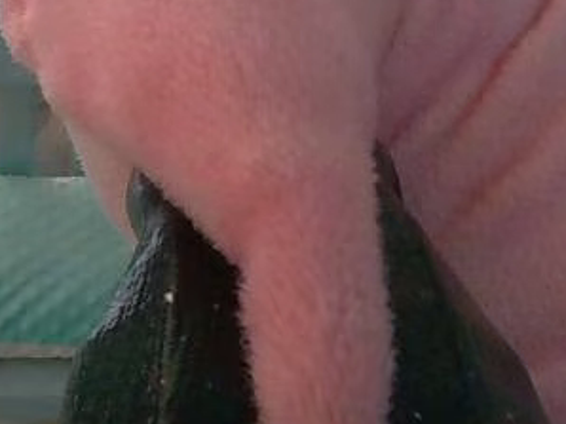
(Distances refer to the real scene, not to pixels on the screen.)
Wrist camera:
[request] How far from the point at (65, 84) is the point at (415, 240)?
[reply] 0.037 meters
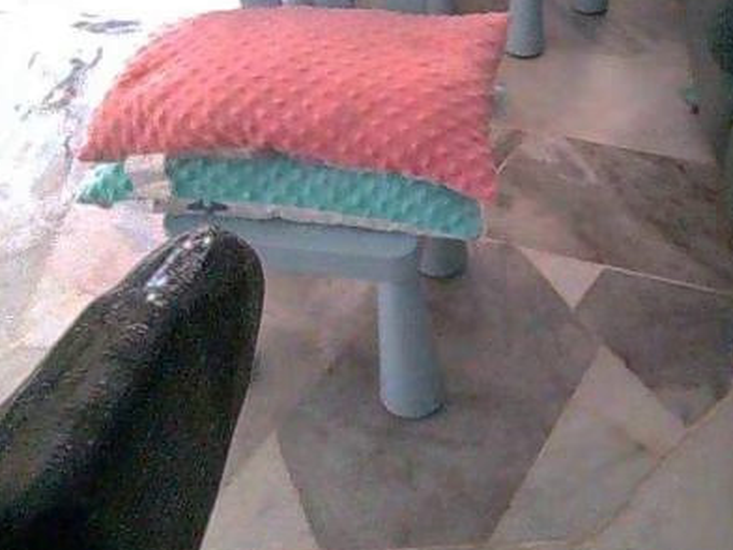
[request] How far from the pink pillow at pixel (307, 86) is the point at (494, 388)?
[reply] 0.497 meters
